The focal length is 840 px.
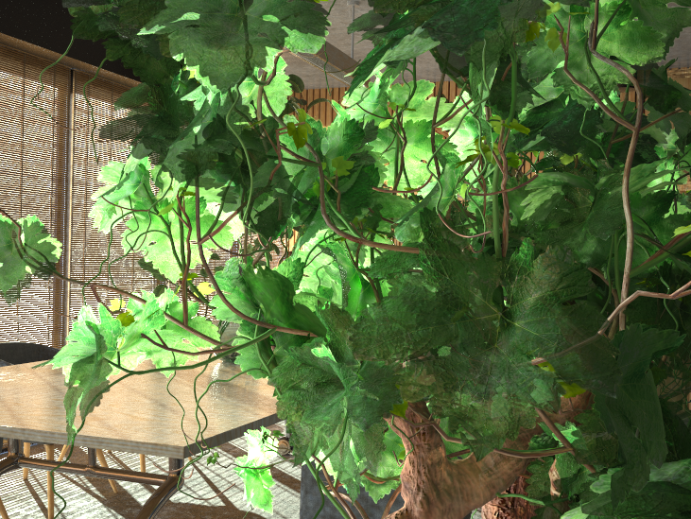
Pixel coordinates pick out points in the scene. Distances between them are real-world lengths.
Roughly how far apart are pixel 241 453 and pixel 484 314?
6.38 m

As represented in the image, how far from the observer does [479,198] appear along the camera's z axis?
0.79 metres

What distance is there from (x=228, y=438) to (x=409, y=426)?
88.3 inches

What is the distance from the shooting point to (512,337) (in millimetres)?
372

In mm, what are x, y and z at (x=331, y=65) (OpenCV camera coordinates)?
(-99, -1364, 5903)

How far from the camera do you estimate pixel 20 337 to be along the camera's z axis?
6.50m

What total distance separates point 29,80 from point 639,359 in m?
6.83

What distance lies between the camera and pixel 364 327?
0.39 meters

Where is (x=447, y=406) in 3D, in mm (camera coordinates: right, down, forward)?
(45, 65, 368)

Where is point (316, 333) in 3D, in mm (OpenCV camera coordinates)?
(-23, 58, 663)

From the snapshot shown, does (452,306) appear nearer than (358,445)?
Yes

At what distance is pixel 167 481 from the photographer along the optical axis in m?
3.36

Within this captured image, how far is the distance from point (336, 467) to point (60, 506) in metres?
5.04

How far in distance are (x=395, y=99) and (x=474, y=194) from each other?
1.52ft

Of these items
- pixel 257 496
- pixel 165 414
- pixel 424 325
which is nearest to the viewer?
pixel 424 325

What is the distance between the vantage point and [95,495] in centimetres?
528

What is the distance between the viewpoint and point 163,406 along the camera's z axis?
3.26 m

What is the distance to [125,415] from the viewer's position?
9.99 ft

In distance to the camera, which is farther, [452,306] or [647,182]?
[647,182]

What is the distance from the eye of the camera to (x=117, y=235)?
7.61 m

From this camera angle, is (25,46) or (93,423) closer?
(93,423)

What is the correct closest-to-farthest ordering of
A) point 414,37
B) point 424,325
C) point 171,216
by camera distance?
1. point 424,325
2. point 414,37
3. point 171,216

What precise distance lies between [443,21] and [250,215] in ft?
0.68
